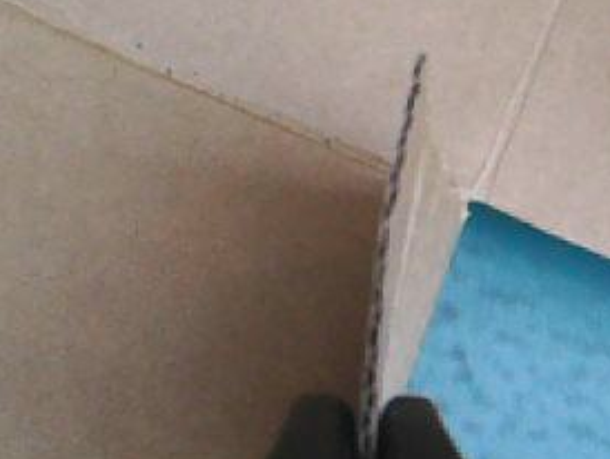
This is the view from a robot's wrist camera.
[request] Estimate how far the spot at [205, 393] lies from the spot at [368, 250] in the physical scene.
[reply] 0.044 m
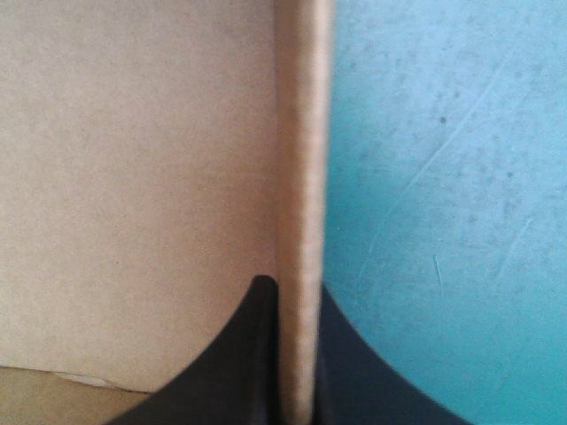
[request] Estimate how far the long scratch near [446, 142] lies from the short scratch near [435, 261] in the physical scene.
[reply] 0.045 m
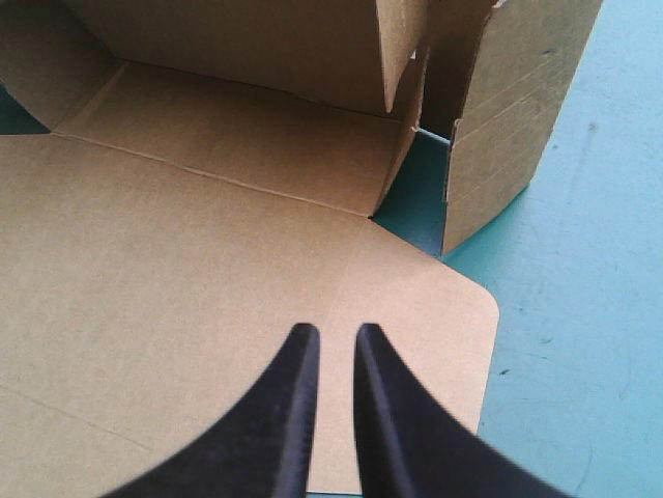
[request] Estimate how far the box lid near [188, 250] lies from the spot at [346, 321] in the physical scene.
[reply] 0.119 m
